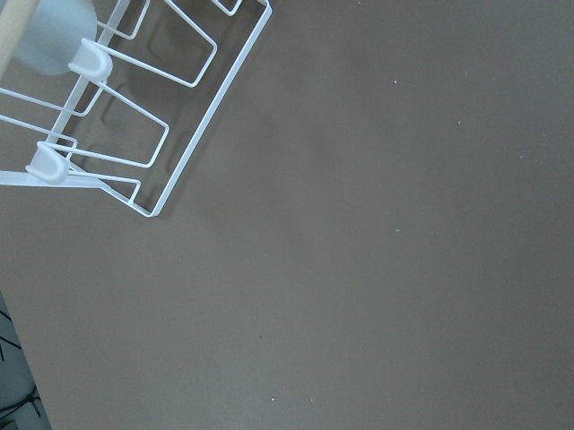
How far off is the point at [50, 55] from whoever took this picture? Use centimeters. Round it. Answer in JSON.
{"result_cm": 30}
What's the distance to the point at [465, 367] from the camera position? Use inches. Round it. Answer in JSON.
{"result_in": 15}
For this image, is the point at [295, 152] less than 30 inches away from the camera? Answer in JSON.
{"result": true}
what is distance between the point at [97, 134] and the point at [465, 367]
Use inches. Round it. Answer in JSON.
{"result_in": 16}
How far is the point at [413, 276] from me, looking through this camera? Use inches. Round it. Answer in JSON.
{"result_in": 15}
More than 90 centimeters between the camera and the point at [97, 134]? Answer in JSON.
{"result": false}
